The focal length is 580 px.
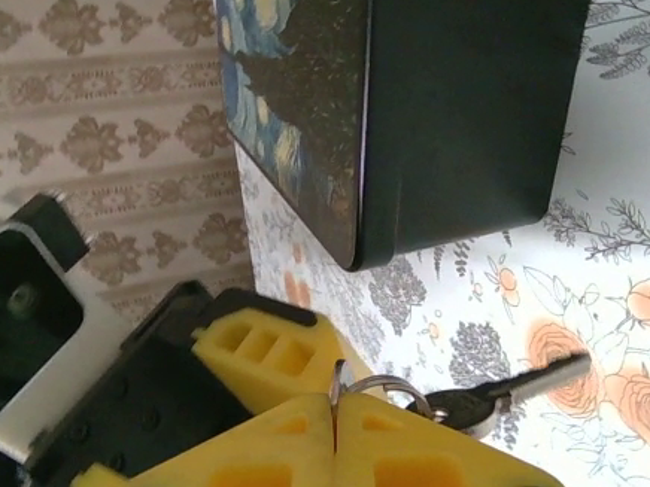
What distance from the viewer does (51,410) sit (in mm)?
178

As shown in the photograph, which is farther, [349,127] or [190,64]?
[190,64]

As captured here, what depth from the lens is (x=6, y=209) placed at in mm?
160

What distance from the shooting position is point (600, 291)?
213 millimetres

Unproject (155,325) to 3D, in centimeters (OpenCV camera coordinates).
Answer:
(-5.6, 2.7, 19.5)

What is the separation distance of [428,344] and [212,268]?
0.475 metres

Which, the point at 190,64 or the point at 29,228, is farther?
the point at 190,64

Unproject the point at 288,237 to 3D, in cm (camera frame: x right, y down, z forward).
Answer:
(-3.4, -0.6, 55.3)

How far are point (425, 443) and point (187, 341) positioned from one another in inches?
4.61

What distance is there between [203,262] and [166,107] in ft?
0.669

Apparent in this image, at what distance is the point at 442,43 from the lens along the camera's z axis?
0.171 metres

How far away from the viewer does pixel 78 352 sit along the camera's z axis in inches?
7.04

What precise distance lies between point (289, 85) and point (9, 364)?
0.441ft

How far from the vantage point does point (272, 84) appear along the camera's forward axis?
0.244 m

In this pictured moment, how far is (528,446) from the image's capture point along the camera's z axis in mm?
273

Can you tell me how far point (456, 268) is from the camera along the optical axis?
29.9cm

